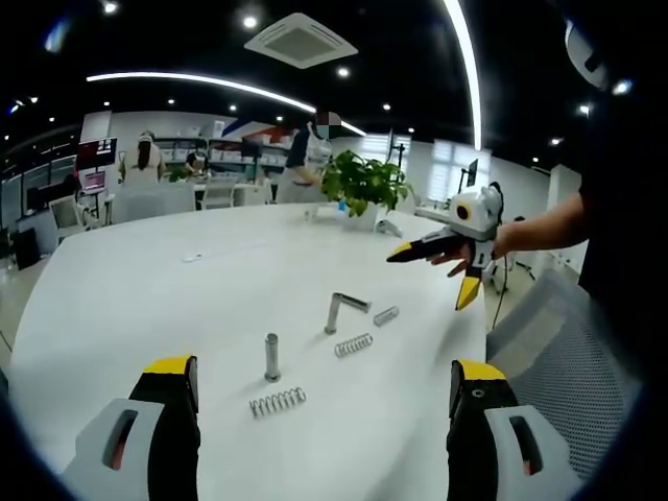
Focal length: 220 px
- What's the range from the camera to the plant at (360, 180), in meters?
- 0.836m
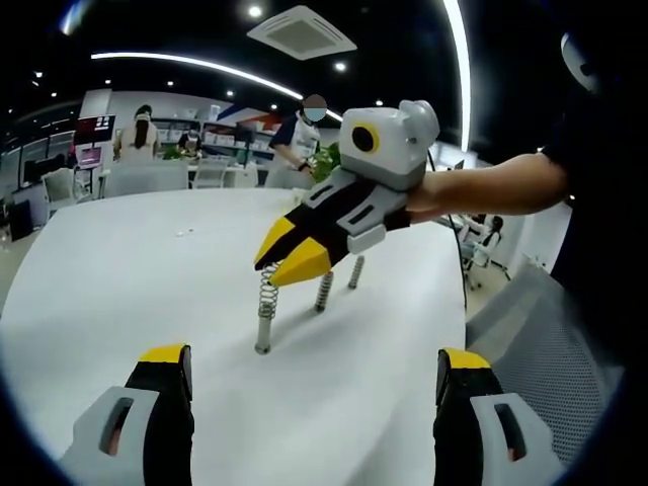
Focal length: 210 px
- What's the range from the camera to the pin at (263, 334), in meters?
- 0.192m
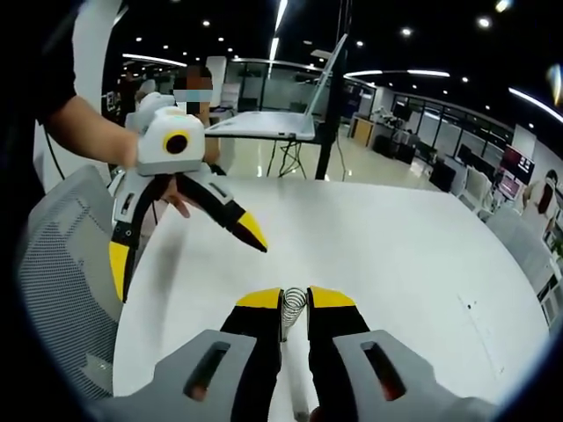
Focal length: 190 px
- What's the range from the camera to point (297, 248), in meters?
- 0.315m
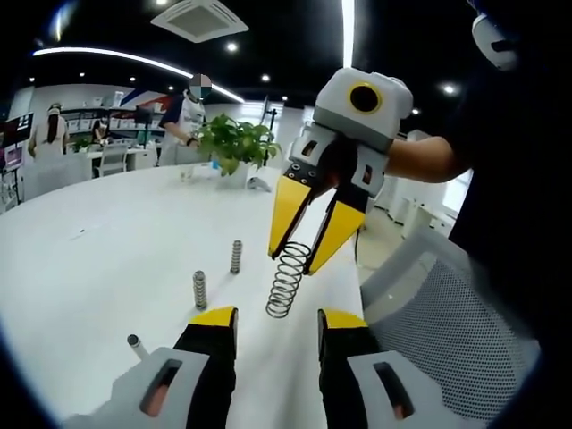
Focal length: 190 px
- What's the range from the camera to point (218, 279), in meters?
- 0.273m
